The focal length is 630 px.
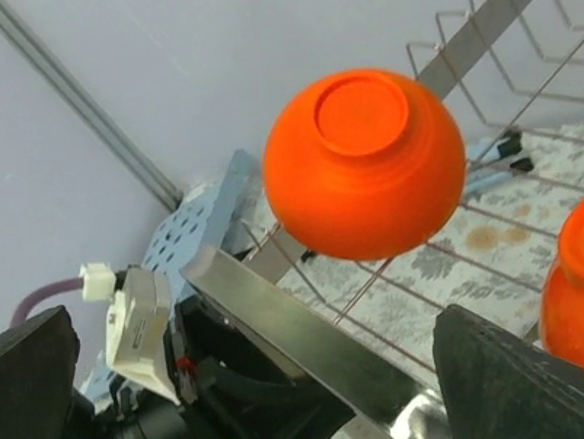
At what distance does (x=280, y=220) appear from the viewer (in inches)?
13.38

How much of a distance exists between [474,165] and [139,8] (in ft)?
1.672

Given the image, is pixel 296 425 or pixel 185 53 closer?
pixel 296 425

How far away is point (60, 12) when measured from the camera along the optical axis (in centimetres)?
94.3

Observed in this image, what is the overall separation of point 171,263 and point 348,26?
45.2cm

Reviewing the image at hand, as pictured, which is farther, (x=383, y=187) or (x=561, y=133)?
(x=561, y=133)

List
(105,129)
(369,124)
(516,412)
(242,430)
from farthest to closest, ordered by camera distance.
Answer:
(105,129) > (242,430) > (369,124) > (516,412)

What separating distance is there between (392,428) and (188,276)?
120 millimetres

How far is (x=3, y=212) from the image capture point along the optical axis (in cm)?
95.2

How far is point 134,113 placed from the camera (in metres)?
1.082

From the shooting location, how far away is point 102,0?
89.8 centimetres

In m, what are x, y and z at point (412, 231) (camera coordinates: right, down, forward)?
(0.060, 0.006, 0.319)

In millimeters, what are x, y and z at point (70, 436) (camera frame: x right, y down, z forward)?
(-131, 128, 359)

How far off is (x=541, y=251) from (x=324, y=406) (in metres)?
0.414

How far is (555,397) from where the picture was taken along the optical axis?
0.296 ft

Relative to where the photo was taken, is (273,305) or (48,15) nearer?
(273,305)

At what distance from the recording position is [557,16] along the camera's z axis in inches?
28.62

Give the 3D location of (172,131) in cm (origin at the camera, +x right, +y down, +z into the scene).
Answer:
(-20.9, -15.1, 109.1)

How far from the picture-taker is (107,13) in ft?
3.004

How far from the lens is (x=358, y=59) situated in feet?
2.793

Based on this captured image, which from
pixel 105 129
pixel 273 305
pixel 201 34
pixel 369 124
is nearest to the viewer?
pixel 273 305

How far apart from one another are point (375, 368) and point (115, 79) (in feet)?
2.976

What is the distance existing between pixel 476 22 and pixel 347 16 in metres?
0.446
